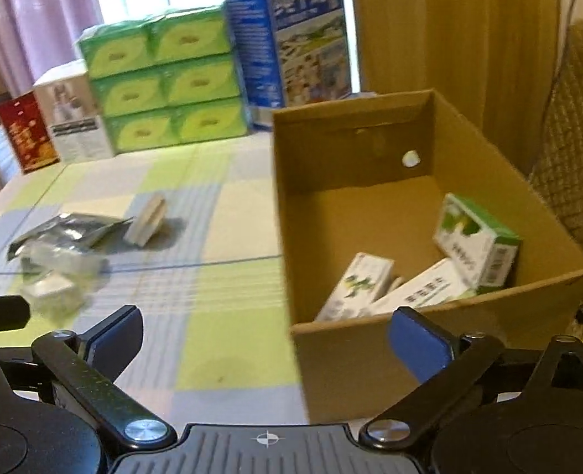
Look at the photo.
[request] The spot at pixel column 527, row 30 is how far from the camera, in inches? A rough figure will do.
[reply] 29
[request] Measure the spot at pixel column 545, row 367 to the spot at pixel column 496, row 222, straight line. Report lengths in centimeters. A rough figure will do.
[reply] 32
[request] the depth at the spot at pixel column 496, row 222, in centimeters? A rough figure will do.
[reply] 36
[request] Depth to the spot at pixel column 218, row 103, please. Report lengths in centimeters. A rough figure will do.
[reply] 69
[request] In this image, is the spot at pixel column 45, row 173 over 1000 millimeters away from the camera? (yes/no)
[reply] no
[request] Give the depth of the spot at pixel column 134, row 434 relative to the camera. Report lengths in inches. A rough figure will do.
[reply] 2
